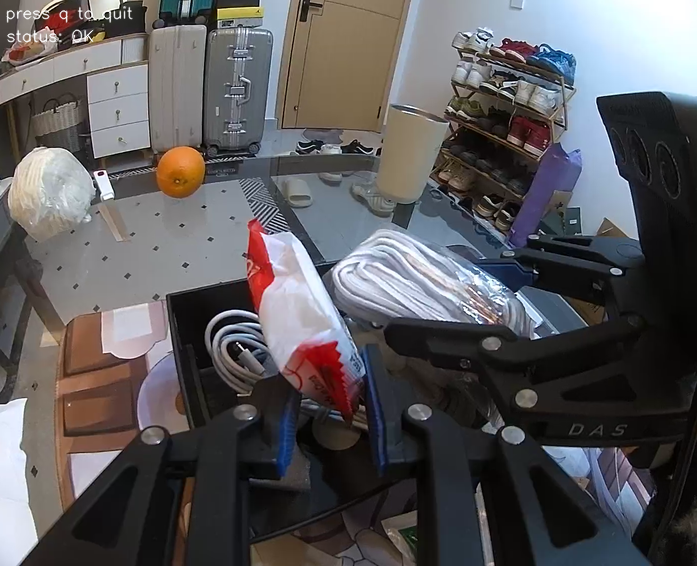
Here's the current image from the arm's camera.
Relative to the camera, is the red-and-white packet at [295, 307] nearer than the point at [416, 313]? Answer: Yes.
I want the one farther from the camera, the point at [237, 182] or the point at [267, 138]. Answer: point at [267, 138]
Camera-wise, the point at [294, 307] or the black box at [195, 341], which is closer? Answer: point at [294, 307]
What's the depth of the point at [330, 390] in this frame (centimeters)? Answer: 8.8
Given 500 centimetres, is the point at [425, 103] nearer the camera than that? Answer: Yes.
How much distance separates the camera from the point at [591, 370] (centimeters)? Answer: 7.1
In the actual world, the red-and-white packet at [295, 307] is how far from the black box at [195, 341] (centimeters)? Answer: 9.4
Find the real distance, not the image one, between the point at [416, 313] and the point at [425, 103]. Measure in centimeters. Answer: 234.4
